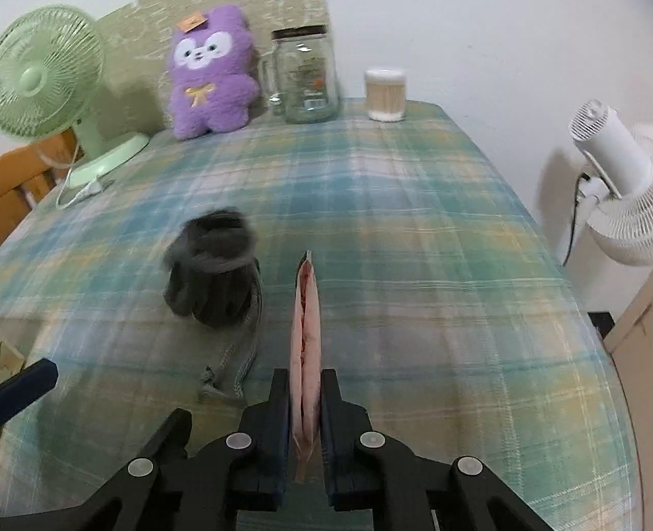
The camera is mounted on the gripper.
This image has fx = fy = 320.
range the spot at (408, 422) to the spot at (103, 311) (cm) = 20.8
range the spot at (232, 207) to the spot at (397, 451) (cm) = 23.2
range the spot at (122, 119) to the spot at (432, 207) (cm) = 59.6
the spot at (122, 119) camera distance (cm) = 48.2
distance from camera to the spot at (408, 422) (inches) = 4.8
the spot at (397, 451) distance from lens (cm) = 6.8
